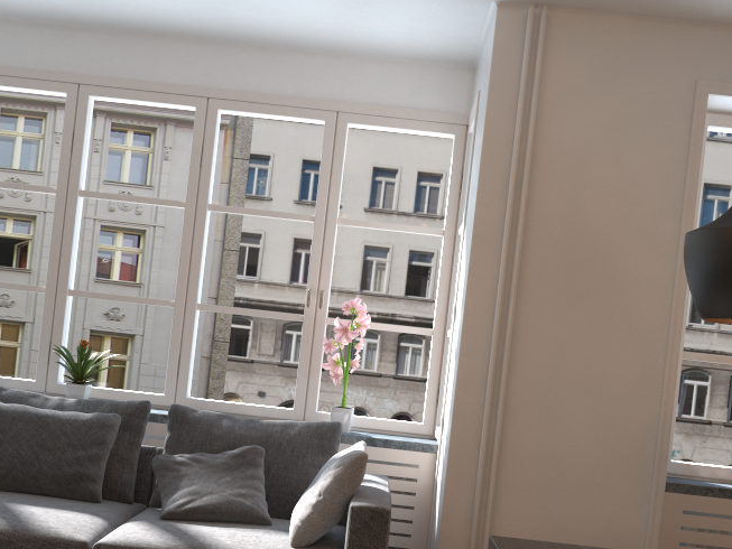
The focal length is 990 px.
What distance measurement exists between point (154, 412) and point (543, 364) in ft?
6.44

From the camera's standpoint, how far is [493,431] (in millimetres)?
4235

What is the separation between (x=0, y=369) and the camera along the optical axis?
198 ft

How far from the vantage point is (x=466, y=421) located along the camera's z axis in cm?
424

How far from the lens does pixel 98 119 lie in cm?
6179

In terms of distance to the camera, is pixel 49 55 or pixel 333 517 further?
pixel 49 55

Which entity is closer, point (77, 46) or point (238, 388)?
point (77, 46)

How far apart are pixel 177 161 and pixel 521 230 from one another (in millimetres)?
58481

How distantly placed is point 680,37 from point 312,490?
8.18ft

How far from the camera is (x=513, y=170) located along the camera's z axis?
4.29 m

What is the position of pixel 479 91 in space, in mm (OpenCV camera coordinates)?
(541, -870, 4818)

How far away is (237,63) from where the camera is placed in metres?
5.36

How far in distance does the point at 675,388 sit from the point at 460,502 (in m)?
1.05

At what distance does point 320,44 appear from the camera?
525 cm

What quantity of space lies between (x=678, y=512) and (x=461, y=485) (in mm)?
940

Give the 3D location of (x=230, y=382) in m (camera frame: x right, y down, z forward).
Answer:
(-8.25, 6.60, 60.01)

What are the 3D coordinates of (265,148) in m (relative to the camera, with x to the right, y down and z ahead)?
(-6.18, -7.67, 61.59)

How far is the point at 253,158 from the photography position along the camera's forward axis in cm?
6165

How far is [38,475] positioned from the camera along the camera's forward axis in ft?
14.1

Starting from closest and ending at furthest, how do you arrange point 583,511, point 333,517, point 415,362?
point 333,517, point 583,511, point 415,362

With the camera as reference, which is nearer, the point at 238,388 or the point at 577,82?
the point at 577,82

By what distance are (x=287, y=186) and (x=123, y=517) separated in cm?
5744

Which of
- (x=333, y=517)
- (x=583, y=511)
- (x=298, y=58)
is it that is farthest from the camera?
(x=298, y=58)
